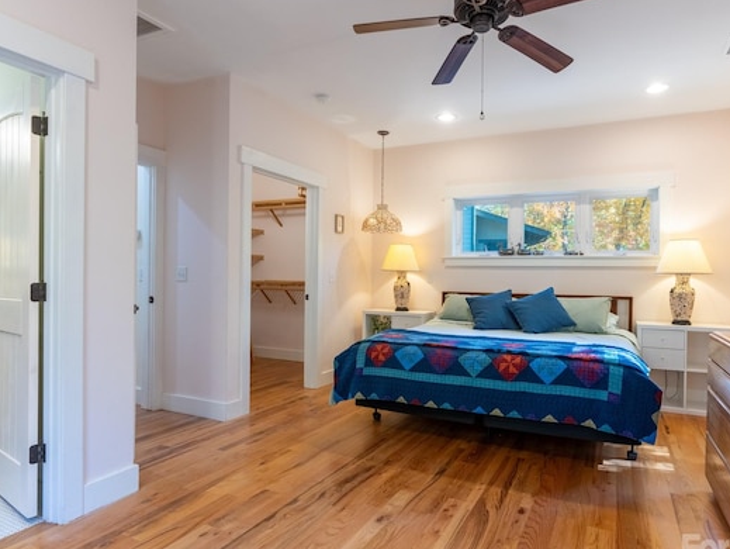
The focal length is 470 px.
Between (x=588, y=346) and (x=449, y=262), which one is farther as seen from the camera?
(x=449, y=262)

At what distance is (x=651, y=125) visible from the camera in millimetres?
4370

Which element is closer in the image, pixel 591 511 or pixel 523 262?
pixel 591 511

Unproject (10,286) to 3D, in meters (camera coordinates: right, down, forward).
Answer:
(-1.67, 0.06, 2.28)

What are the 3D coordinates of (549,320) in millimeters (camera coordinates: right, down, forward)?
(1594, 395, 4046)

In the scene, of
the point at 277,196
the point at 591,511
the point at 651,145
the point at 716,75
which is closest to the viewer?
the point at 591,511

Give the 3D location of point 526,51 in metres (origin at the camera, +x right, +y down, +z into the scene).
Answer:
(0.85, -1.18, 2.49)

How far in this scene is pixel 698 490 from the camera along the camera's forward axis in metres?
2.46

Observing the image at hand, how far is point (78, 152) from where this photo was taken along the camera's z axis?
218cm

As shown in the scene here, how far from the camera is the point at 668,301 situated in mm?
4267

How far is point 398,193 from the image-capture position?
18.2ft

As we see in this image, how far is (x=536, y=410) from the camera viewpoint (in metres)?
2.79

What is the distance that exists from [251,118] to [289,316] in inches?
120

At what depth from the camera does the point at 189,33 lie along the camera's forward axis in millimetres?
3046

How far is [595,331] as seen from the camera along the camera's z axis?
4.00 m

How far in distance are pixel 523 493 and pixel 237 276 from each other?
2520mm

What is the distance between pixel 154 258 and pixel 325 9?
2.37 metres

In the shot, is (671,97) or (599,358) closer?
(599,358)

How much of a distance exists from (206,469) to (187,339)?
1.32m

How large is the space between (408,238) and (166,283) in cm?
268

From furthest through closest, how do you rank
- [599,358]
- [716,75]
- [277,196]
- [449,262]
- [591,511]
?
[277,196] → [449,262] → [716,75] → [599,358] → [591,511]

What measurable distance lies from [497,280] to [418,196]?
51.9 inches

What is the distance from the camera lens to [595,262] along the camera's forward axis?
4.55 metres
